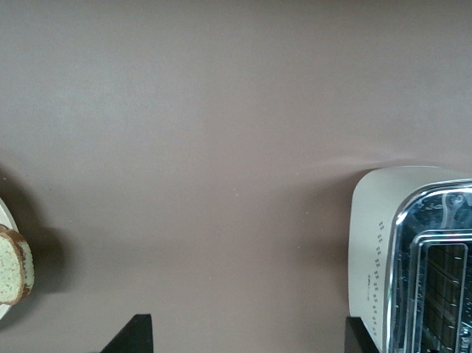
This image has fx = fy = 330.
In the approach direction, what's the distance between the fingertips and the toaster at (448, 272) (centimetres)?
Around 15.6 centimetres to go.
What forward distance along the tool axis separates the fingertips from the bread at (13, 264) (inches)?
9.9 inches.
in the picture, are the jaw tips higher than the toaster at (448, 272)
No.
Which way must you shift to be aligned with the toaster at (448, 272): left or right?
Right, I think.
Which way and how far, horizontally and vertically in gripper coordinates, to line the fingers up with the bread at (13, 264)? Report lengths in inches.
To center the bread at (13, 264) on the tool axis, the gripper moves 12.6 inches to the left and 1.8 inches down.
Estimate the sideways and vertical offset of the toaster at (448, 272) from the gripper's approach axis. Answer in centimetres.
Move 18.6 centimetres to the right and 2.6 centimetres down.
